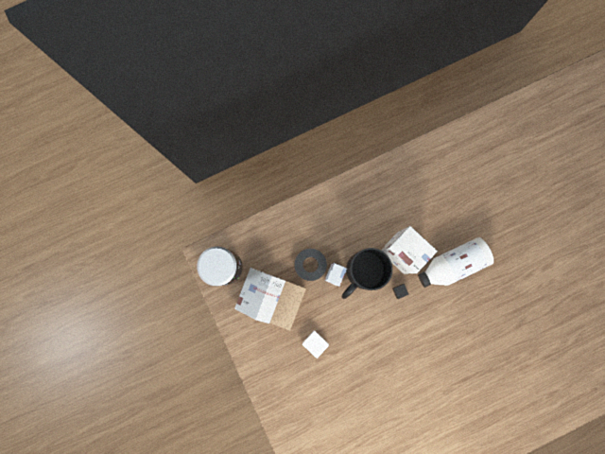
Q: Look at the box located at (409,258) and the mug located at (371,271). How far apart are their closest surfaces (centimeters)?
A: 1 centimeter
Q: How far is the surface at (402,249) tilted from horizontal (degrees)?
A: 1°
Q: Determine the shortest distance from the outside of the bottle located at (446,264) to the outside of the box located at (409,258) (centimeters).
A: 2 centimeters
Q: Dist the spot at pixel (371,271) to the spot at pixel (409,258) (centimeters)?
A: 14 centimeters
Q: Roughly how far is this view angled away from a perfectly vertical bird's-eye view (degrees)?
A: 5°
